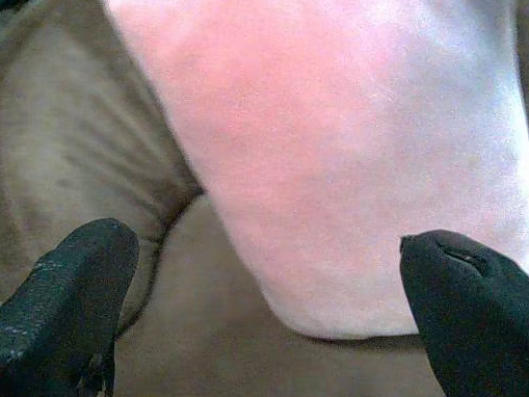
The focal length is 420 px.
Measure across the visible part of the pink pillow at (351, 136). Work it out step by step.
True size ≈ 26.1 cm
Edge pixels: (189, 161), (524, 111)
Size in the image = √((524 - 189)² + (161 - 111)²) = 339 px
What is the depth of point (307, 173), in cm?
31.7
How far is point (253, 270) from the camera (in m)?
0.415
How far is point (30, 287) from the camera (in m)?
0.066
